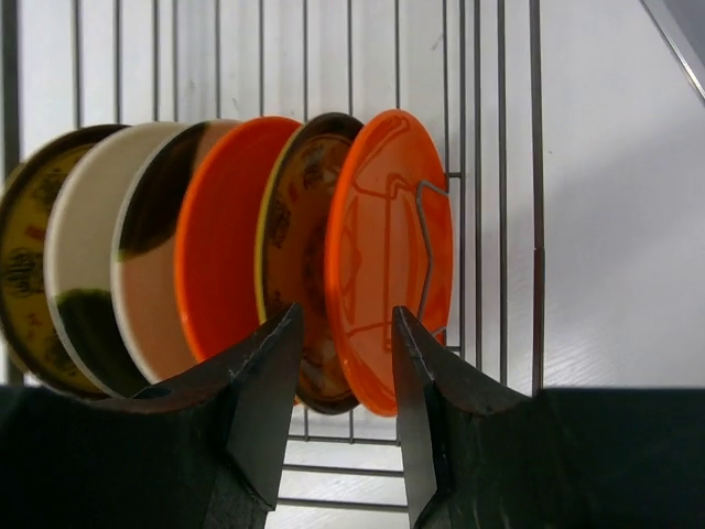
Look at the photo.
- is the spot at pixel <38, 101> nearer to camera compared to the spot at pixel <47, 351>
True or false?
= False.
- Depth of the spot at pixel <608, 241> minus depth of the spot at pixel <342, 230> (inches)? Leave out the unit.
= 4.7
- Could you work out the distance between the spot at pixel <608, 241> and the spot at pixel <201, 406> (inches)? Leave out the unit.
= 11.0
- Say the depth of the spot at pixel <201, 406>. [inches] Leave out the unit.
= 2.4
- For this image, determine the depth of the spot at pixel <647, 95>. [inches] Leave out the unit.
= 10.7
- So how far away from us is the spot at pixel <513, 116> in this picture (inches)? Leave out the unit.
= 11.1
